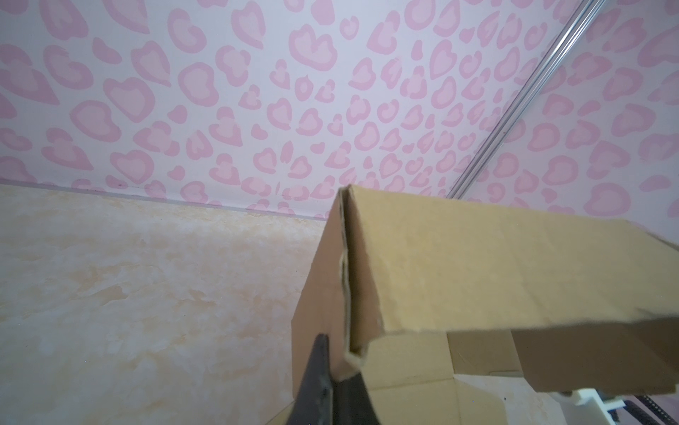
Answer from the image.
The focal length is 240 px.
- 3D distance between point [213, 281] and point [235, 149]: 274mm
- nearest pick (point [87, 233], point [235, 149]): Point [87, 233]
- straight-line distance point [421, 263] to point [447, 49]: 659mm
